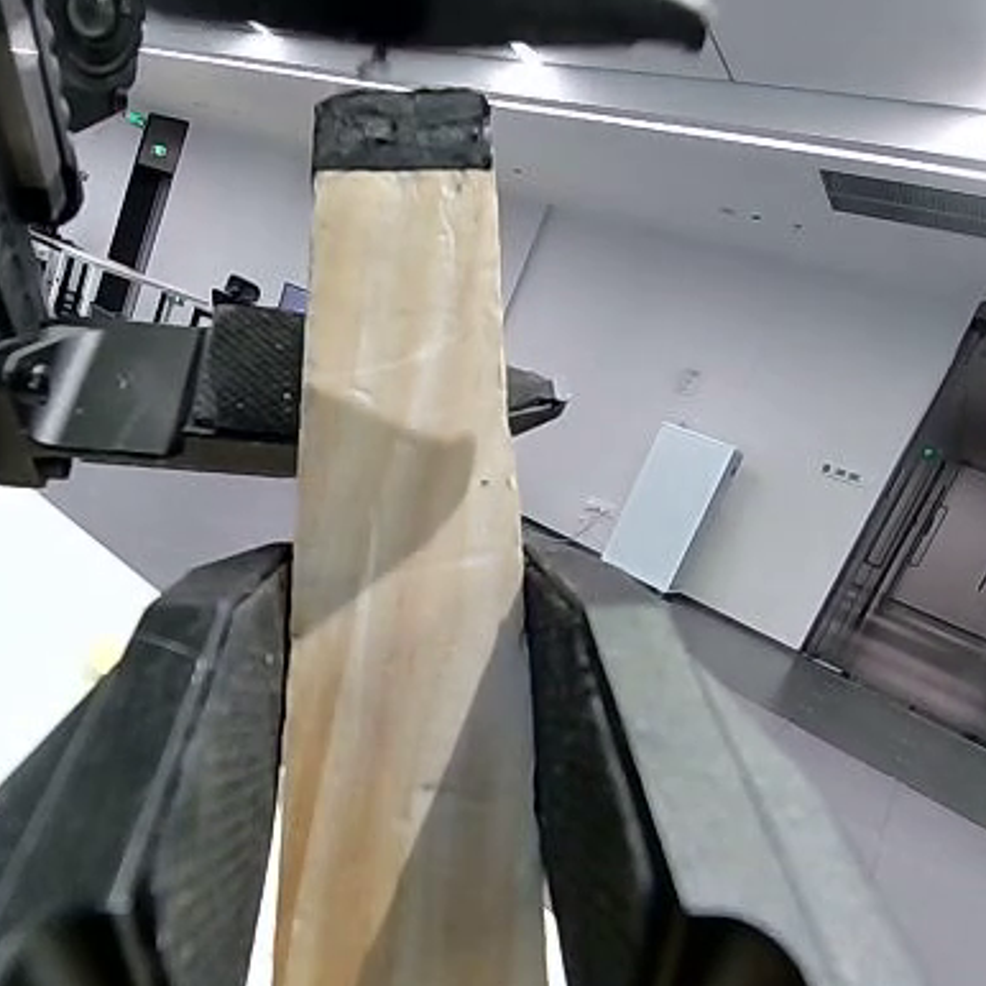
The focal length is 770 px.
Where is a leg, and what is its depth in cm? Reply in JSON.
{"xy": [404, 371], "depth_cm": 10.1}
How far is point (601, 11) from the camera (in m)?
0.071
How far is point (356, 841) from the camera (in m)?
0.087
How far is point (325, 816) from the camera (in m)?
0.088
